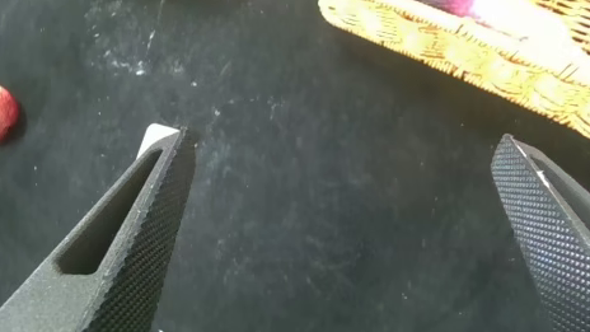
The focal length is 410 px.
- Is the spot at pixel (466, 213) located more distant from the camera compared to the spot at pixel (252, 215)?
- No
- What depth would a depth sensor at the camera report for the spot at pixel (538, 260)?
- ~96 mm
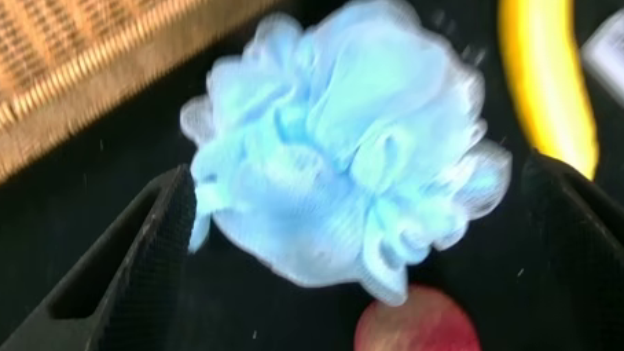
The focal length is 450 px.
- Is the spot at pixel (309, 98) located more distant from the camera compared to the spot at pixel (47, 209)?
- No
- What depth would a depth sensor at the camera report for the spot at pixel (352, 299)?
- ~279 mm
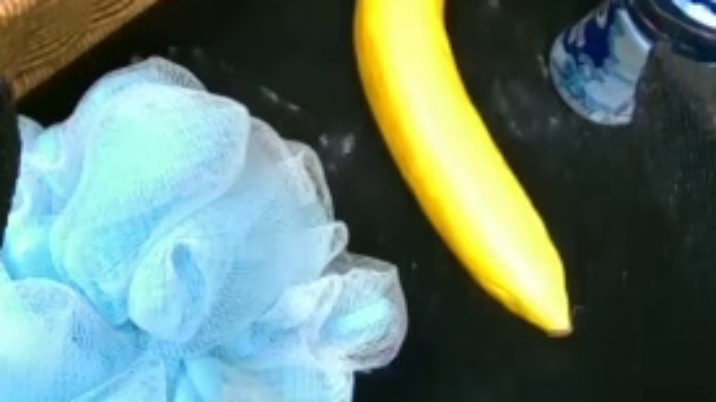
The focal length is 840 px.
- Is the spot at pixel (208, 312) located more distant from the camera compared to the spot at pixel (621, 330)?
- No
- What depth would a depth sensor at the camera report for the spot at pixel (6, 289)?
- ~195 mm
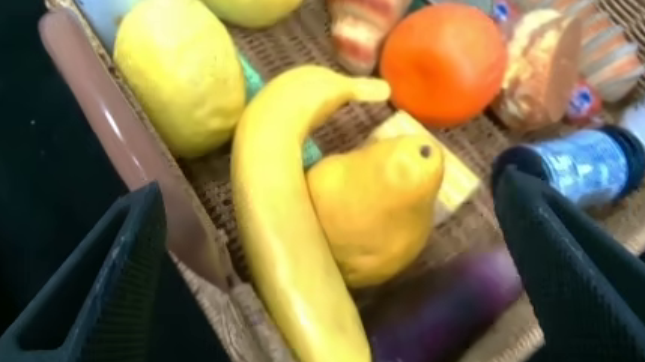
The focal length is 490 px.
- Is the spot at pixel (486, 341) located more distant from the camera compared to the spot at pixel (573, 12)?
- No
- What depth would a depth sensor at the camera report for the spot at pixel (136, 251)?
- ~99 mm
